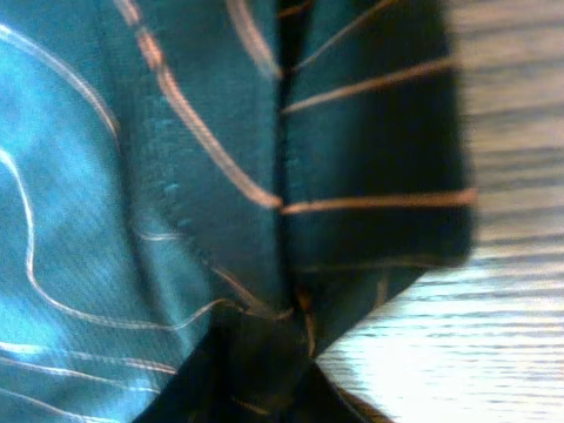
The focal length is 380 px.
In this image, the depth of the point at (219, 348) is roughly 8.0 cm.
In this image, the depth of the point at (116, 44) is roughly 6.4 cm.
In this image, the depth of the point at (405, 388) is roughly 9.9 cm.
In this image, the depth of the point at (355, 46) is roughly 6.1 cm.
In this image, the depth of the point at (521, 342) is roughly 8.6 cm.
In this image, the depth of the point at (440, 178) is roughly 7.0 cm.
